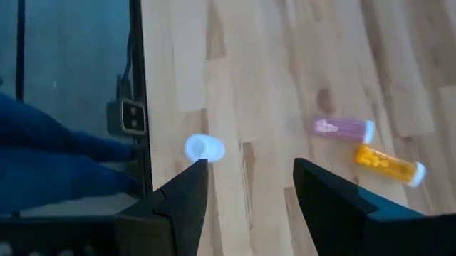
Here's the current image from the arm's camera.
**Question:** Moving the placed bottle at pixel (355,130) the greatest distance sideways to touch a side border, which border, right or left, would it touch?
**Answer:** left

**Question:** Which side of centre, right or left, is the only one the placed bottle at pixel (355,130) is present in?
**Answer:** right

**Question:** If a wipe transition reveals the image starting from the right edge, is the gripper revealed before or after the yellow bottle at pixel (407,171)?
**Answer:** after

